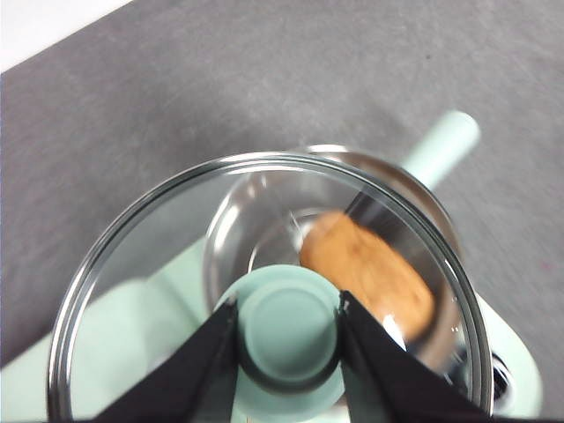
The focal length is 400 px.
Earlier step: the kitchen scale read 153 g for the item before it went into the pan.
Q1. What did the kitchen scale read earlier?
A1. The kitchen scale read 153 g.

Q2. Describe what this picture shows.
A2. A gripper with dark fingers holds a clear lid by its knob above a shiny metal pan with a brown food-like item inside, on a dark grey surface.

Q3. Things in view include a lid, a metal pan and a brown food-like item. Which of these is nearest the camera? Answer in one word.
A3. Lid

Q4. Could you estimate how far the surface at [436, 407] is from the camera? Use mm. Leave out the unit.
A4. 68

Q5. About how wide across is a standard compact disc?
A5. About 12 cm

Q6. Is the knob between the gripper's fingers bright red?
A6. No, it's mint green.

